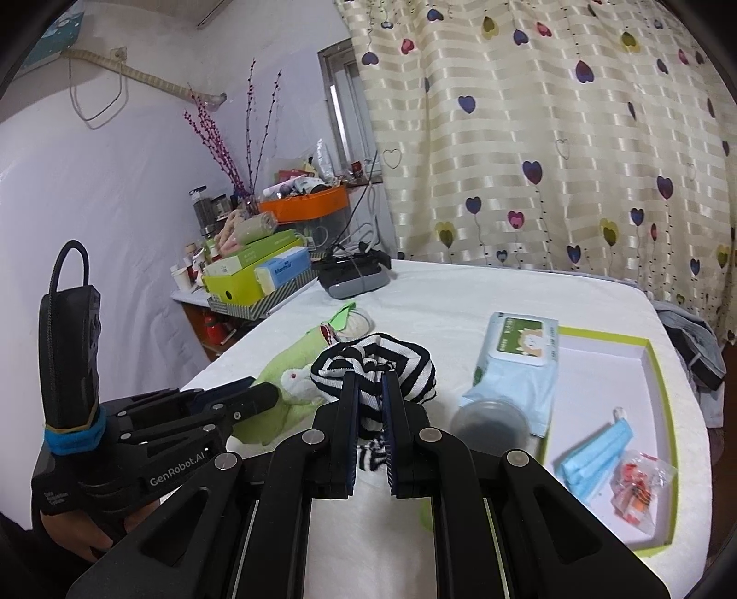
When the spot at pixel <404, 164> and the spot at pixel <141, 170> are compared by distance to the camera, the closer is the spot at pixel <404, 164>.
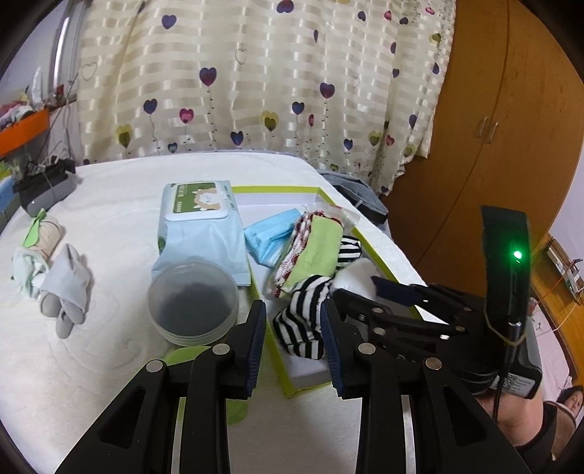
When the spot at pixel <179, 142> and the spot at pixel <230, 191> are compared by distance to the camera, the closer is the spot at pixel <230, 191>.
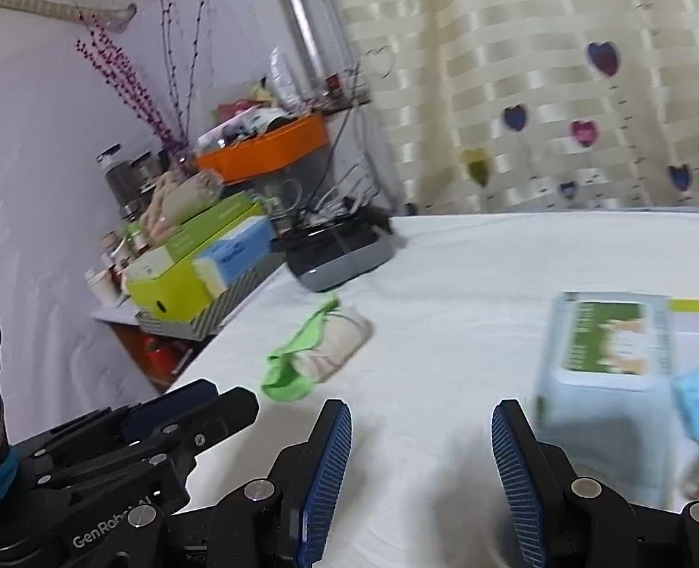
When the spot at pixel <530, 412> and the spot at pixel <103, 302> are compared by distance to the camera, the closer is the spot at pixel <530, 412>.
